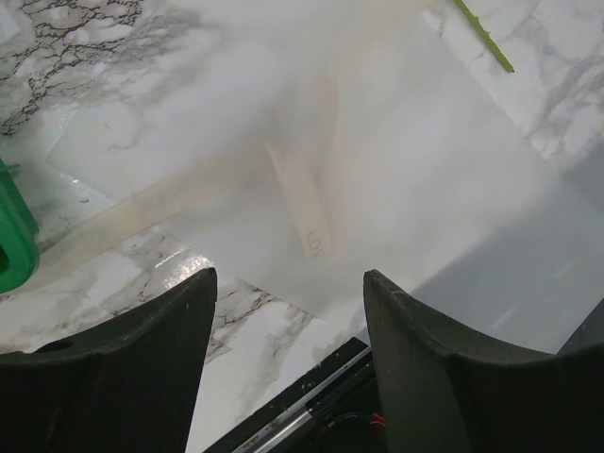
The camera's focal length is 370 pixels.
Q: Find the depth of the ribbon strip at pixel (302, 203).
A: 30.7 centimeters
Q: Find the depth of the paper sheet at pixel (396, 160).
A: 32.2 centimeters
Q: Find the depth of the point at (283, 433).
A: 37.3 centimeters
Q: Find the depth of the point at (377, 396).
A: 37.8 centimeters
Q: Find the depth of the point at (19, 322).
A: 26.8 centimeters
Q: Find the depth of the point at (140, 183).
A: 26.7 centimeters
